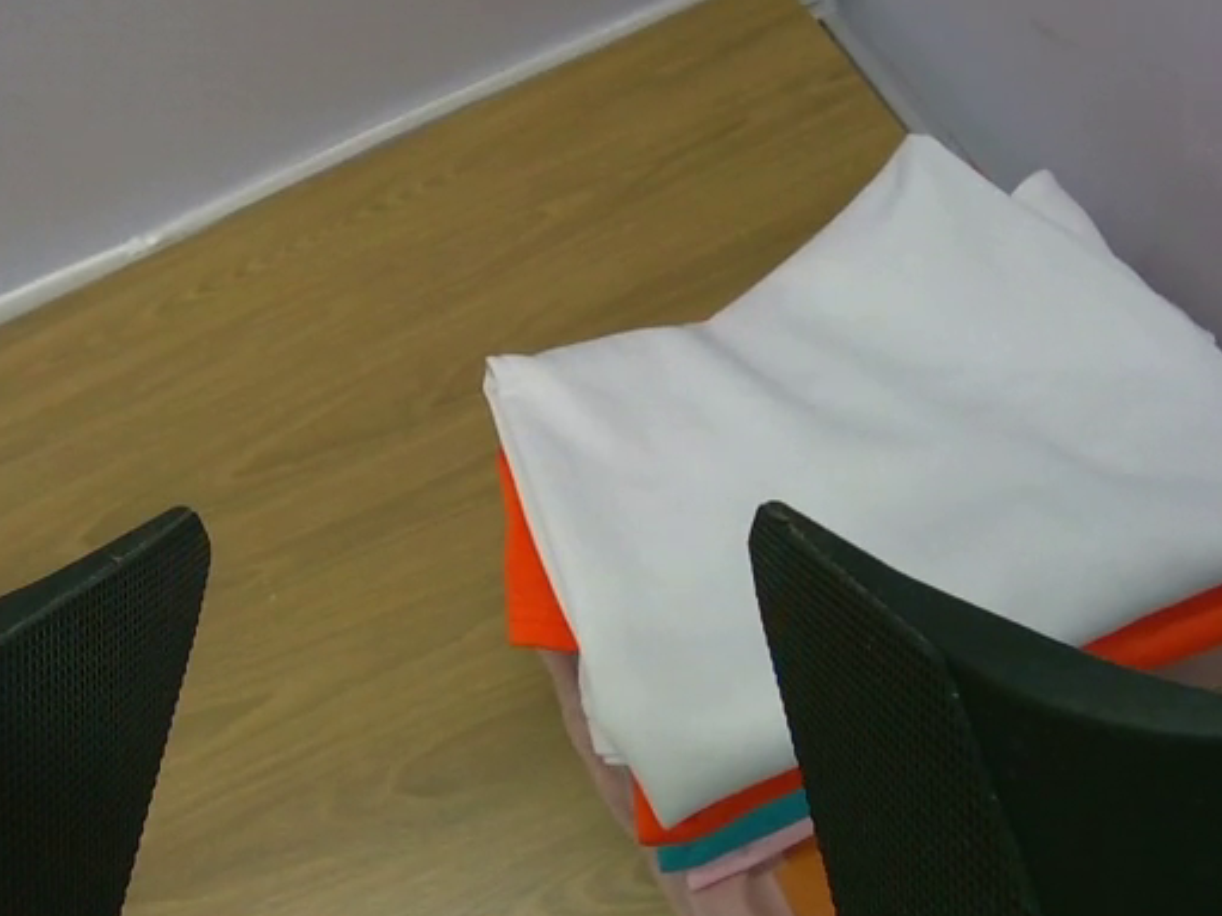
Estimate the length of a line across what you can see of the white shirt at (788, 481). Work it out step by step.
True size ≈ 23.7 cm
Opposite edges: (553, 584), (1176, 313)
Size in the image = sqrt((1176 - 553)^2 + (584 - 313)^2) = 679 px
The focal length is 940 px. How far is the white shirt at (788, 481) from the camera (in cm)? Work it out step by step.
Depth = focal length * true size / size in the image = 940 * 23.7 / 679 = 32.8 cm
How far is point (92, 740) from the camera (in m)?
0.108
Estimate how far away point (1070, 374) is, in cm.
32.9
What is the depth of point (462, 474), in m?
0.511
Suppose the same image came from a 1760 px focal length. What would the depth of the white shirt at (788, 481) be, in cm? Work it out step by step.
Depth = focal length * true size / size in the image = 1760 * 23.7 / 679 = 61.4 cm
